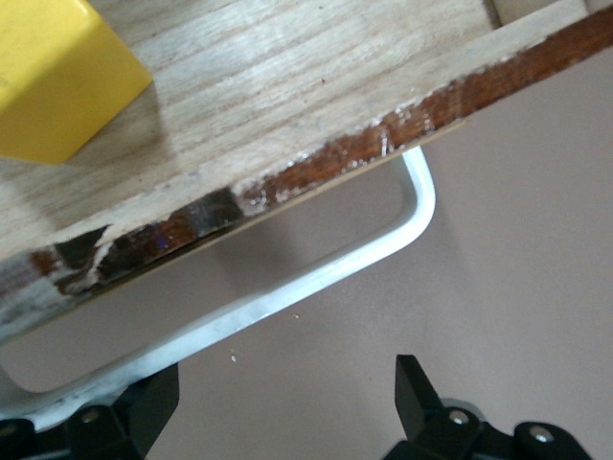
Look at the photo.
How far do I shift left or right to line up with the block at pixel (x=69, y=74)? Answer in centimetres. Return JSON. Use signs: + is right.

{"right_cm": -6.6}

